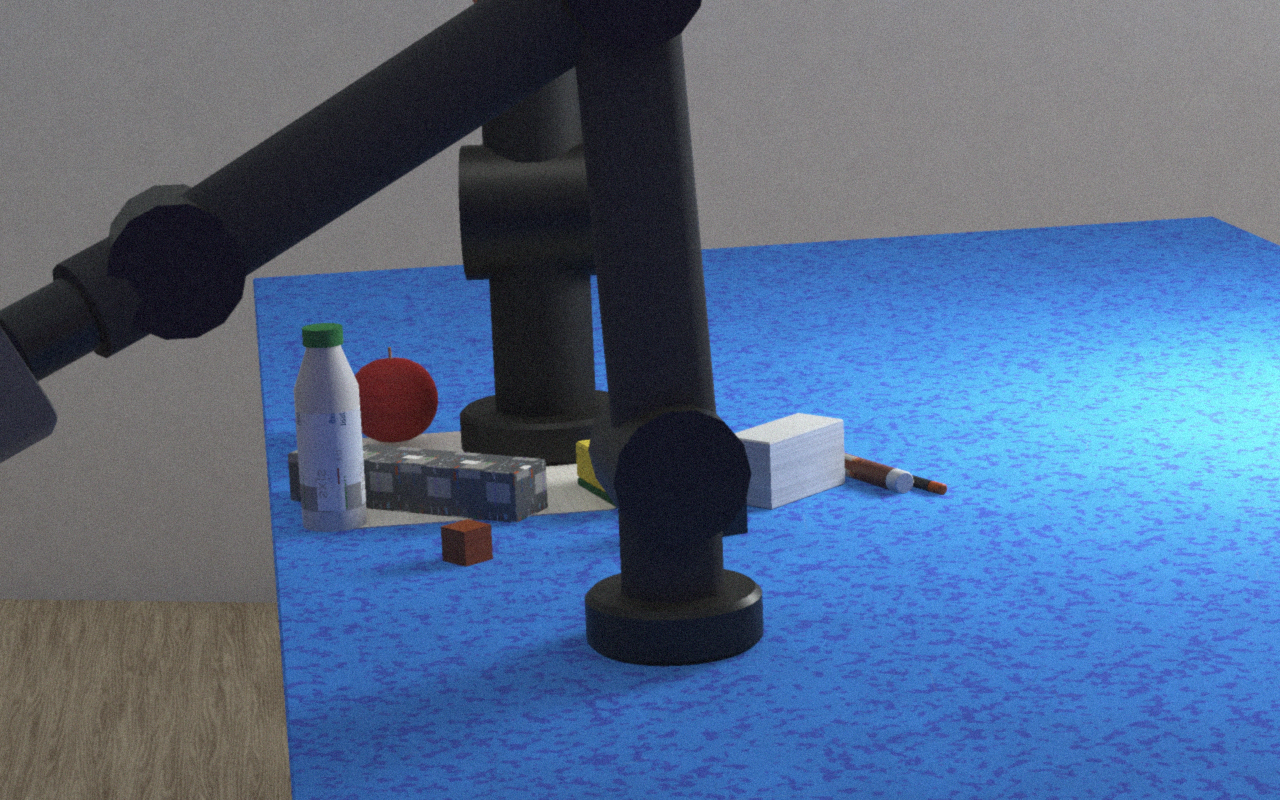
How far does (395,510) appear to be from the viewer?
2181mm

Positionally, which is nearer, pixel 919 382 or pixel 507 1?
pixel 507 1

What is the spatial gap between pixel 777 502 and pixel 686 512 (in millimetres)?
385

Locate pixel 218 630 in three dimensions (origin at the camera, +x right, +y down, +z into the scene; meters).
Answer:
(-0.715, 0.391, 4.871)

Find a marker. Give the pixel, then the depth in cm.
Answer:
(878, 474), 218.6 cm

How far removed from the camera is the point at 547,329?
230.6 centimetres

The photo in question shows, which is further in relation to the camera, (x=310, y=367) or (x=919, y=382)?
(x=919, y=382)

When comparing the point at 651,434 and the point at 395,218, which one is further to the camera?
the point at 395,218

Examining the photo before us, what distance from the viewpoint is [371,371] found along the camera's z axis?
2.382m

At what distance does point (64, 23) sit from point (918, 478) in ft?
9.866

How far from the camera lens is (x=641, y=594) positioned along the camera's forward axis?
1799mm

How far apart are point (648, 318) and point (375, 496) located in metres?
0.496

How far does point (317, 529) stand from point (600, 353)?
66.0 cm

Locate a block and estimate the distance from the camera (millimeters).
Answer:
(466, 542), 2022 millimeters

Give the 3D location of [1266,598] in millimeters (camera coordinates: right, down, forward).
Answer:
(408, 129, 1871)

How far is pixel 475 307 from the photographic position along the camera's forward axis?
9.869ft

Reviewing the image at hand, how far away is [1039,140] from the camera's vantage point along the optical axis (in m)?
4.605

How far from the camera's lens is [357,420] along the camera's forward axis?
2128mm

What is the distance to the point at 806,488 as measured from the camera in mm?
2171
